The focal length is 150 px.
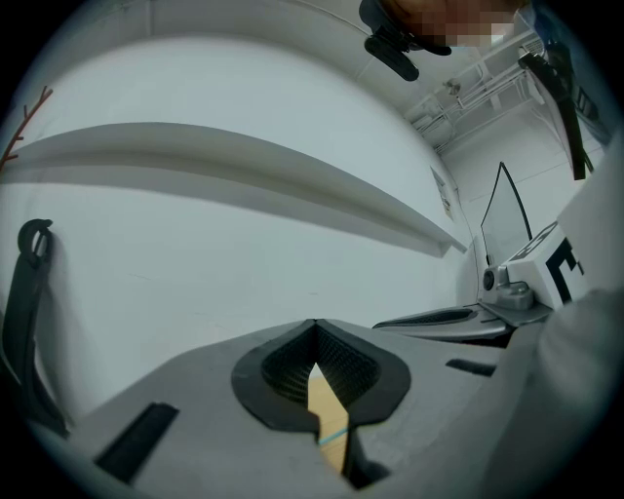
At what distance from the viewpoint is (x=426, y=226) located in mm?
852

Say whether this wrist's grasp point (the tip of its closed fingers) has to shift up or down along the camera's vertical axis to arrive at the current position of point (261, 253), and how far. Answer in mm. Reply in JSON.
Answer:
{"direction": "up", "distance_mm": 35}

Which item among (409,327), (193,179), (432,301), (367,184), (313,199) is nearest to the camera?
(409,327)

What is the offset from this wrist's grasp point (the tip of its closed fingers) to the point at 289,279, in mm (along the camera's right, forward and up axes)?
(-90, 384, -52)

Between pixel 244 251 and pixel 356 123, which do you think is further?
pixel 356 123

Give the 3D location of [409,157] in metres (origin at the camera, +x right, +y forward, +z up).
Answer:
(0.710, 0.874, 0.675)

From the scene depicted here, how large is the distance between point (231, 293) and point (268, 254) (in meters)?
0.171

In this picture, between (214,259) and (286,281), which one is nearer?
(214,259)

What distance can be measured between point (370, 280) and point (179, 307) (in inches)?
29.23

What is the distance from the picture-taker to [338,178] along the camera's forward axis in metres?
0.529

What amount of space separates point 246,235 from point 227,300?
0.215m

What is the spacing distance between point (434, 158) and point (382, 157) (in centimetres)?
164.7

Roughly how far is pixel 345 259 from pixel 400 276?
0.413 metres

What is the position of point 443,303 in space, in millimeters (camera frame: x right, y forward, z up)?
(1182, 1034, -503)

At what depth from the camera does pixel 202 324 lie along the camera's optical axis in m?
0.346

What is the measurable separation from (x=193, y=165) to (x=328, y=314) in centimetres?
75.3

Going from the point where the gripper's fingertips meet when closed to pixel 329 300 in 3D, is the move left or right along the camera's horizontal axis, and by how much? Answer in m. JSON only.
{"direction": "right", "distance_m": 0.054}

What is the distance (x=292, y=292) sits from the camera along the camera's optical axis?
1.602 feet

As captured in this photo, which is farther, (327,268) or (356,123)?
(356,123)

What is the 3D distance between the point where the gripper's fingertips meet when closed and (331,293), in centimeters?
46.4

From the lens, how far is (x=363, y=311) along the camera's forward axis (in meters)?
0.606

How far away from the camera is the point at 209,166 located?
0.435 m

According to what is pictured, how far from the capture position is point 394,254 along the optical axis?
0.781 metres

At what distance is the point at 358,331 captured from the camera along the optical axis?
3.16 inches

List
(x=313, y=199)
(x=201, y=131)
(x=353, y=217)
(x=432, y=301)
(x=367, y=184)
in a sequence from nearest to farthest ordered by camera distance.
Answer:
(x=201, y=131) < (x=367, y=184) < (x=313, y=199) < (x=353, y=217) < (x=432, y=301)

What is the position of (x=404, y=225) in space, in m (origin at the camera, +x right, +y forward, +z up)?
(0.607, 0.885, 0.152)

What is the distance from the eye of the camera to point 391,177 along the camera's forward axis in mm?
637
